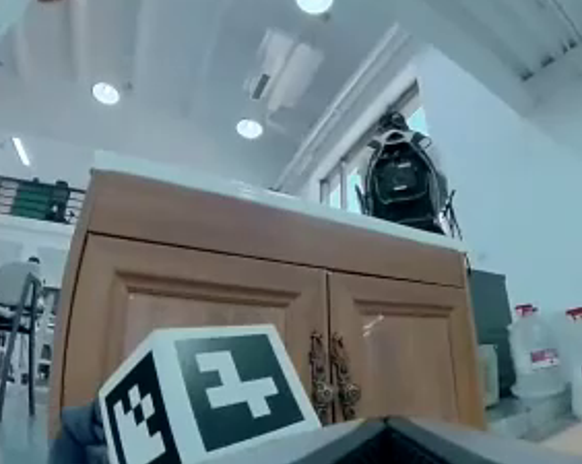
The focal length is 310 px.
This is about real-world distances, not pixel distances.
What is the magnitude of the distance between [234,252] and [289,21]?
5.816m

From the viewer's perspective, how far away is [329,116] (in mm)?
5785

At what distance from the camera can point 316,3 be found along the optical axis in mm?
4039

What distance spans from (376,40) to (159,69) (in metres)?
4.162

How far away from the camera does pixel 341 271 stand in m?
0.407

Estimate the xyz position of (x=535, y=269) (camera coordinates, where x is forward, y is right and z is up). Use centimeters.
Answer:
(202.3, 197.8, -26.9)

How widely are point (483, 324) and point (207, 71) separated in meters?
6.428

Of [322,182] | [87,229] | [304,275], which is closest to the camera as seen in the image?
[87,229]

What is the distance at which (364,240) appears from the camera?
439mm

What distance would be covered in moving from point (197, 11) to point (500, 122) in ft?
16.888

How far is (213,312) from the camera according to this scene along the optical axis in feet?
1.098

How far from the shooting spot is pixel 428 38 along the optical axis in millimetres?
1930

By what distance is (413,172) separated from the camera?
3.980ft

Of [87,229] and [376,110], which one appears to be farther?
[376,110]

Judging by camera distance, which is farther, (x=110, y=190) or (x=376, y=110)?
(x=376, y=110)

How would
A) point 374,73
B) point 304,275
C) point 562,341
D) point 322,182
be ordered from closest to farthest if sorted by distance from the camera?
point 304,275 < point 562,341 < point 374,73 < point 322,182

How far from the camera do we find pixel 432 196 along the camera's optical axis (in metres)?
1.165

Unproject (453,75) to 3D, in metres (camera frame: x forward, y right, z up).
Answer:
(3.377, 1.909, 2.040)

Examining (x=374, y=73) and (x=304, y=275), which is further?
(x=374, y=73)

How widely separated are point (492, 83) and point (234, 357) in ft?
9.583

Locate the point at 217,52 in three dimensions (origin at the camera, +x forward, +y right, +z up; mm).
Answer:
(5634, -1466, 3327)

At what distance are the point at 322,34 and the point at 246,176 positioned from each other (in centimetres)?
353.5

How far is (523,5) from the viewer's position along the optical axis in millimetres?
1680
